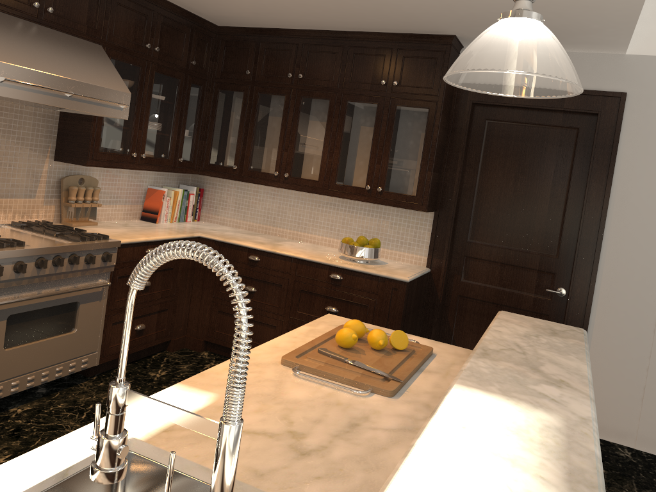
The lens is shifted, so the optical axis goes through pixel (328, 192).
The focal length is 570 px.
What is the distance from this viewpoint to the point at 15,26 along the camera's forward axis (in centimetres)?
303

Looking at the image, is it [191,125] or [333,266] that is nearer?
[333,266]

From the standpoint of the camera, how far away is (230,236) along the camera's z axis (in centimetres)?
447

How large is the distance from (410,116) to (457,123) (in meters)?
0.41

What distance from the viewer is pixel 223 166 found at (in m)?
4.69

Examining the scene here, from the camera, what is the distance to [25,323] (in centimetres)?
308

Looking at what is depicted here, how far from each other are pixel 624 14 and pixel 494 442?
9.02ft

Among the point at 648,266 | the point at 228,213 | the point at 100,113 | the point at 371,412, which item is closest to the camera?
the point at 371,412

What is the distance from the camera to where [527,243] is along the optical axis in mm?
4119

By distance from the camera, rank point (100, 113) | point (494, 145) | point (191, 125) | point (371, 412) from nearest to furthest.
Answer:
point (371, 412) < point (100, 113) < point (494, 145) < point (191, 125)

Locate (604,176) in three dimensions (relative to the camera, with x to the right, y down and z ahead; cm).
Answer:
(187, -11, 384)

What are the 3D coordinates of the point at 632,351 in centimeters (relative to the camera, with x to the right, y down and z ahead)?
(202, 106, 376)

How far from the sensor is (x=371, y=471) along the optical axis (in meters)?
1.24

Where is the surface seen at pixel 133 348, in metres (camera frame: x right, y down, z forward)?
(-1.34, 1.08, 3.91)

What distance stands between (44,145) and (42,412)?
5.47 ft

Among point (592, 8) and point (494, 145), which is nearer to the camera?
point (592, 8)

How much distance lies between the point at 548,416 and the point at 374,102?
3179mm

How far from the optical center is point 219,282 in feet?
14.2

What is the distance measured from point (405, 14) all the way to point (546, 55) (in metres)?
2.54

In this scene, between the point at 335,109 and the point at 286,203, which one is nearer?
the point at 335,109

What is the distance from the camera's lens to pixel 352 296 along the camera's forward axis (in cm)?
390

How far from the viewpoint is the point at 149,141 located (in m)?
4.20

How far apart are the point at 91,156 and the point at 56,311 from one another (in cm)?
102
